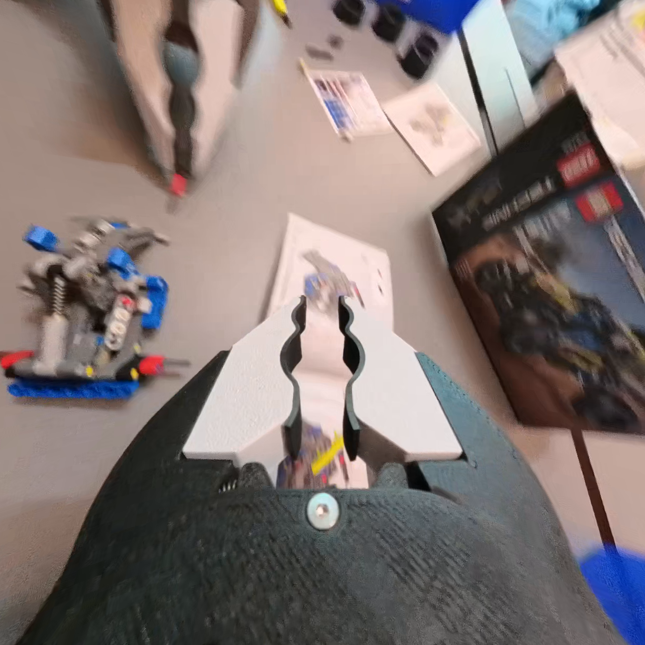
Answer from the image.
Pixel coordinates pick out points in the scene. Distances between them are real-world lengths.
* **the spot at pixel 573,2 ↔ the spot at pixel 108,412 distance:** 5.633 m.
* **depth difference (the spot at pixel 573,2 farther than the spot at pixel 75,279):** 2.987 m.
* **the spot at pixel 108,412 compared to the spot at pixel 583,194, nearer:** The spot at pixel 108,412.
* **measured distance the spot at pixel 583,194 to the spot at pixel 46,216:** 0.364 m.
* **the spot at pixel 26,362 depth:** 0.121 m.
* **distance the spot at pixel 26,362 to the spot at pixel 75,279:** 0.042 m.
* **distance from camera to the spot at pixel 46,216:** 0.174 m.
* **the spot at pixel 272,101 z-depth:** 0.271 m.
